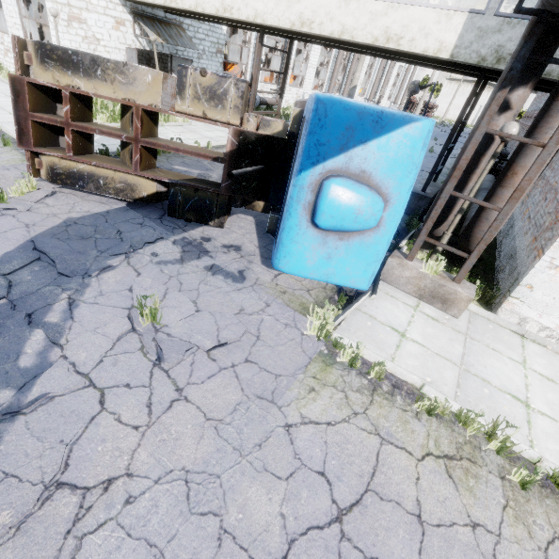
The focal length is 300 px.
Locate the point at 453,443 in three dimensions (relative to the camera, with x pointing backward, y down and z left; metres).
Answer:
(-4.03, 2.12, -2.24)

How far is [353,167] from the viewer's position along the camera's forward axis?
4.40 metres

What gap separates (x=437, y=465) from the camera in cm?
375

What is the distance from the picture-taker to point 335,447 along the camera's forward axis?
11.9 feet

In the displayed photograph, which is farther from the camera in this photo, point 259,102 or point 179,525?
point 259,102

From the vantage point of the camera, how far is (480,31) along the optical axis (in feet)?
25.6

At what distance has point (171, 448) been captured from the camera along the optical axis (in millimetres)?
3220

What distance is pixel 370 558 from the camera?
2885 mm

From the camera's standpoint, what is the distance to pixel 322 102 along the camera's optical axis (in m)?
4.09

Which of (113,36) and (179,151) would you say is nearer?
(179,151)

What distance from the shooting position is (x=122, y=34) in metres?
14.7

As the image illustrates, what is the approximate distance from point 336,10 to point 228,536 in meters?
12.8

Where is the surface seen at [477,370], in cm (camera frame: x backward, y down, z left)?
(-524, 153, -334)

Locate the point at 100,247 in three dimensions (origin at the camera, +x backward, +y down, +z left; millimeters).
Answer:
(-5629, -606, 3425)

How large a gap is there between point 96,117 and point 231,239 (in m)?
10.2

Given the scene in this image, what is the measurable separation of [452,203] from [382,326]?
3180mm

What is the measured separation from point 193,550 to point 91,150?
801 cm

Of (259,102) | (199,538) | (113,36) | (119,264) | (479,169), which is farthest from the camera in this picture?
(259,102)

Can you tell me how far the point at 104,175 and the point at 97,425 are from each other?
5701mm

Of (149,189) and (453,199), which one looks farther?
(149,189)

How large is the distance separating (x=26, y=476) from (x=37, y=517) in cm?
36

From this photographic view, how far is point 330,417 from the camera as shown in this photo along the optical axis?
3928mm

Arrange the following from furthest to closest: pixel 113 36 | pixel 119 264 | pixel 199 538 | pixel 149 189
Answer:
pixel 113 36 → pixel 149 189 → pixel 119 264 → pixel 199 538
